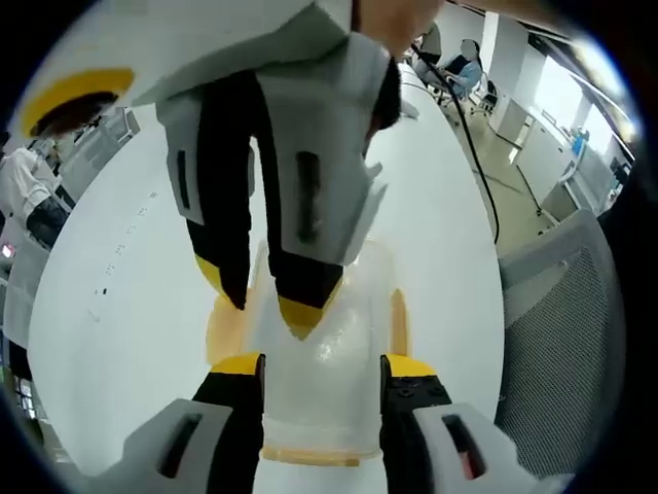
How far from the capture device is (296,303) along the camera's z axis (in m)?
0.083

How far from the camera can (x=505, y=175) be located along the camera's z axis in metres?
1.737

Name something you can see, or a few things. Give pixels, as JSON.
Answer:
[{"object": "grey mesh chair", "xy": [564, 319]}]

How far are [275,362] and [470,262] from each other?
0.262m

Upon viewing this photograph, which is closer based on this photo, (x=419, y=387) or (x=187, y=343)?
(x=419, y=387)

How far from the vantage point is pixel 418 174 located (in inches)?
12.81

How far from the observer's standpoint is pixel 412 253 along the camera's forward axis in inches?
9.75

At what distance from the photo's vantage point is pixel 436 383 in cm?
7.2

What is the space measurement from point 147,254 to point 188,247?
0.085m

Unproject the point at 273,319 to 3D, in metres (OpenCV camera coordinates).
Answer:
(-0.052, 0.065, 0.210)

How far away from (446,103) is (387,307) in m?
3.571

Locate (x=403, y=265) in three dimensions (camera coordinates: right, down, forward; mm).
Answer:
(90, 11, 240)

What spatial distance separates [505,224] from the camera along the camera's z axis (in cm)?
140.6

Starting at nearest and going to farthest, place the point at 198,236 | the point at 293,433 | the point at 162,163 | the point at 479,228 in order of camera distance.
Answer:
the point at 198,236 < the point at 293,433 < the point at 479,228 < the point at 162,163

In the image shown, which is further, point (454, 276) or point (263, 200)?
point (263, 200)

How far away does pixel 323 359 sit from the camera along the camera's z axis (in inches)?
7.47

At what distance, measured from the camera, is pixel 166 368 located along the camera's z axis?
173 mm

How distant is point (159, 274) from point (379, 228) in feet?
0.986
